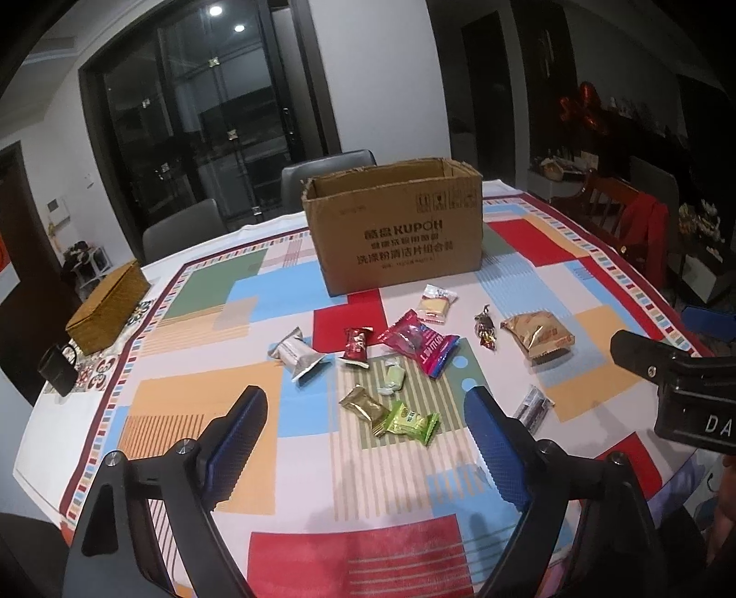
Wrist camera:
1. What's the range from the camera to the spot at pixel [458, 140]?
2.948 m.
2. What's the range from the camera to the spot at pixel [360, 160]?
0.940 m.
3. What's the range from the camera to the spot at pixel [209, 487]?
0.057 m.
4. What's the range from the camera to the spot at pixel [182, 188]?
1.402 m.
5. What's the range from the camera to the spot at pixel [591, 324]?
0.278 m.
